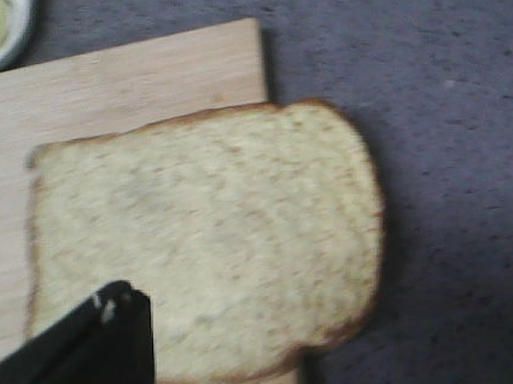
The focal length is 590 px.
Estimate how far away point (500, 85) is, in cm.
29.1
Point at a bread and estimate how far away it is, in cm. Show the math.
Pixel: (238, 215)
Endpoints: (32, 268), (382, 233)
Size in the image = √((382 - 32)² + (268 - 233)²) = 352 px
Real size ≈ 15.5 cm
Distance = focal length · real size / size in the image = 590 · 15.5 / 352 = 26.0 cm
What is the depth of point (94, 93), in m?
0.29
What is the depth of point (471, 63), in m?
0.30
